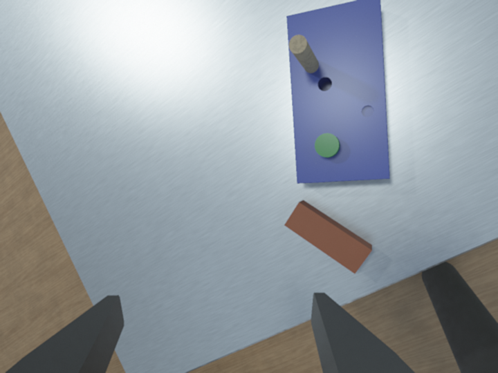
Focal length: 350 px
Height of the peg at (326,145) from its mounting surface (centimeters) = 1.1 cm
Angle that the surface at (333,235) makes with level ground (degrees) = 0°
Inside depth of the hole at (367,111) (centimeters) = 0.3 cm
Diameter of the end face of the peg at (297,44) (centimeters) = 1.4 cm
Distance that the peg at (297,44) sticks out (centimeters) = 6.2 cm
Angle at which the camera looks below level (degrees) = 70°
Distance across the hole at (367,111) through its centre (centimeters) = 1.0 cm
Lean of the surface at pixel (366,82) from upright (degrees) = 90°
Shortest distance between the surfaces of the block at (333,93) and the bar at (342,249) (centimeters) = 1.9 cm
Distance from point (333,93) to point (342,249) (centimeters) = 14.8 cm
